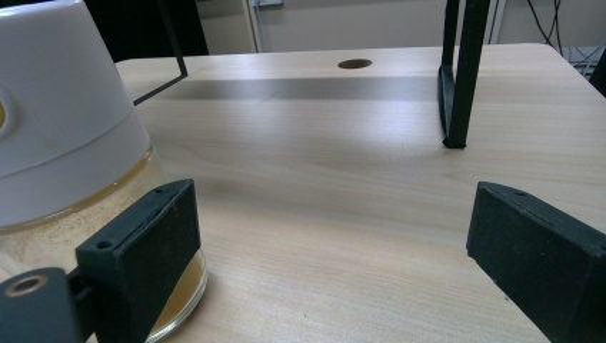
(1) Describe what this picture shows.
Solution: Two dark gripper fingers are held over a light wood-look table, with a white-topped clear container at the left and black frame-like supports standing further back.
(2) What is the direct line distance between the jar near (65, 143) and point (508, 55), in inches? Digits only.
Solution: 23.9
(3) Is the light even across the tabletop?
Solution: No, there are pale shiny reflections in some places and darker shadows in others.
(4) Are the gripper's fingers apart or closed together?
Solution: The fingers are wide apart.
